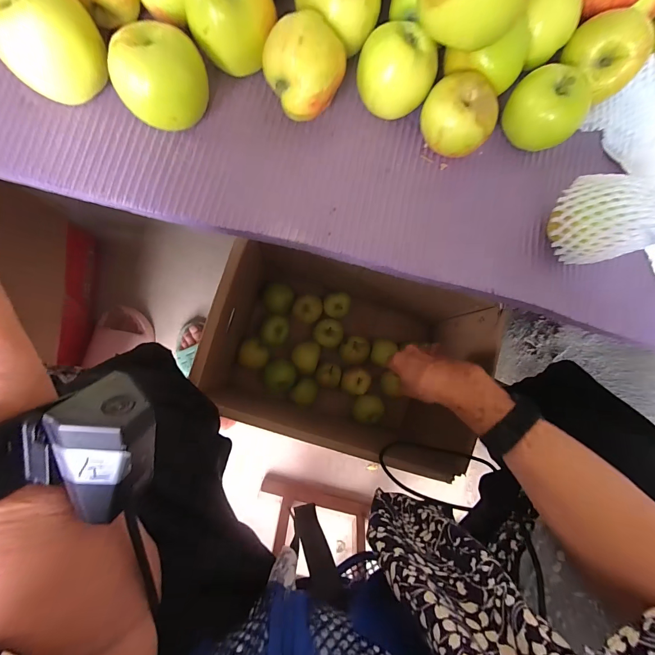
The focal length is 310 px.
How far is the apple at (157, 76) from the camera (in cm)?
24.2
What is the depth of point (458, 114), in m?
0.25
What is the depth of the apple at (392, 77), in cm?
26.4
